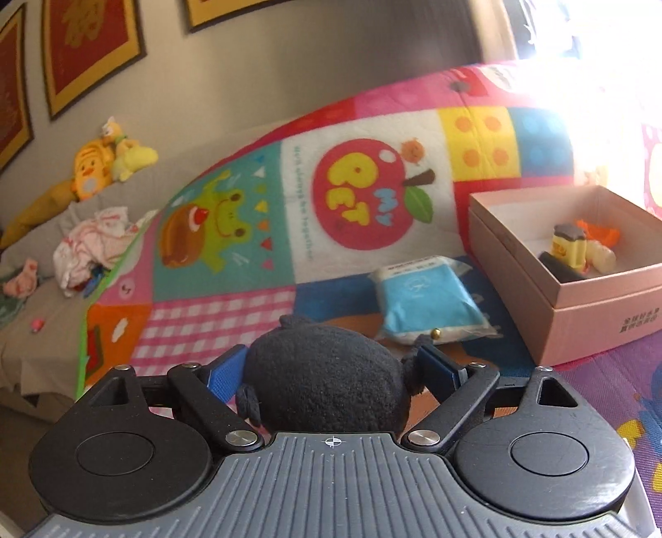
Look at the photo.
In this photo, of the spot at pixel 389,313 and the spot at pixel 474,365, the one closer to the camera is the spot at pixel 474,365.
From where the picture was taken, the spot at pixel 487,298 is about 257 mm away.
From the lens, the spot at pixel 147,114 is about 1009 mm away.
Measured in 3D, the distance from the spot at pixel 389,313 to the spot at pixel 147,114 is 1336 mm.
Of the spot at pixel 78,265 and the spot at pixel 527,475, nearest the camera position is the spot at pixel 527,475.
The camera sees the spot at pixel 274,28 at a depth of 897 mm.
